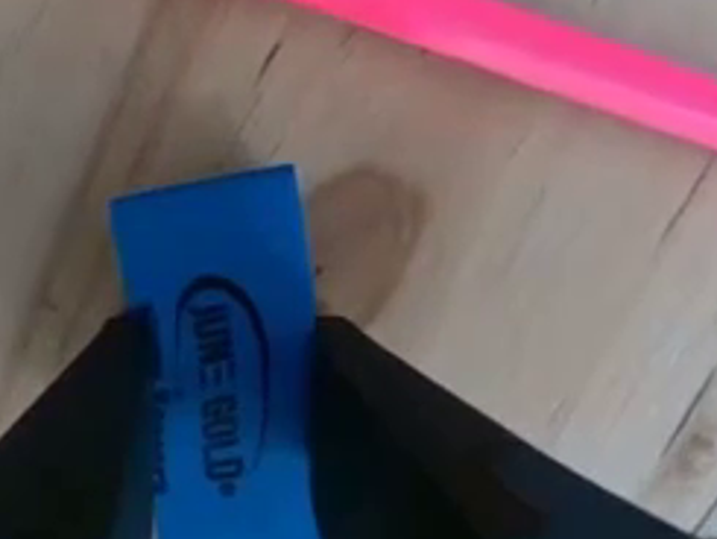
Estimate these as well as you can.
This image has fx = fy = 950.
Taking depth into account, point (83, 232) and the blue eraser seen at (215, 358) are 1.8 centimetres apart.
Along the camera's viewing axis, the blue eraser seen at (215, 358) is 9.2 centimetres out.
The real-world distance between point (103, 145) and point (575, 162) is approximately 4.6 centimetres.
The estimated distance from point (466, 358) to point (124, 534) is 4.5 centimetres.
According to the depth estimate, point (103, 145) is 8.9 centimetres from the camera.
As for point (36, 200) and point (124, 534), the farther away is point (36, 200).
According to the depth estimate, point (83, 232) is 9.1 centimetres from the camera.
